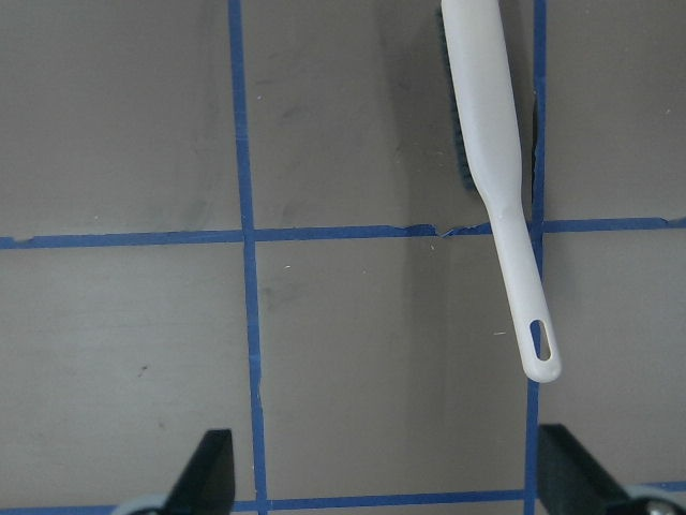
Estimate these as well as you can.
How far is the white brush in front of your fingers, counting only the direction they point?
7.7 inches
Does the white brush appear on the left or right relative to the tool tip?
right
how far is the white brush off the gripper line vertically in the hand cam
7.1 inches up
